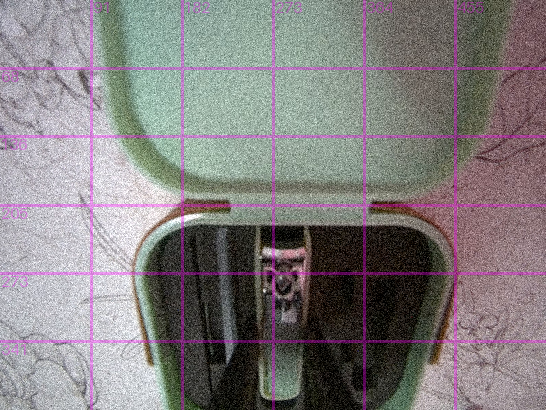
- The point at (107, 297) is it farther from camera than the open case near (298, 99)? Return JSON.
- {"value": true}
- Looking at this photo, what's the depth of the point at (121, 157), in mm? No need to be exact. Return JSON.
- {"value_mm": 83}
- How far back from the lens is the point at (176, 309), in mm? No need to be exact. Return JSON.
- {"value_mm": 89}
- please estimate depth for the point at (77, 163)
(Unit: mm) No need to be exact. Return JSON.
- {"value_mm": 84}
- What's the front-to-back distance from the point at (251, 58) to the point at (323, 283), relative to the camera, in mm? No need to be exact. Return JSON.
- {"value_mm": 27}
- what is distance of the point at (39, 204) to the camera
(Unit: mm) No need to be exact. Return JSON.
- {"value_mm": 89}
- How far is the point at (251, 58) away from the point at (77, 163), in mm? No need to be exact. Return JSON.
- {"value_mm": 71}
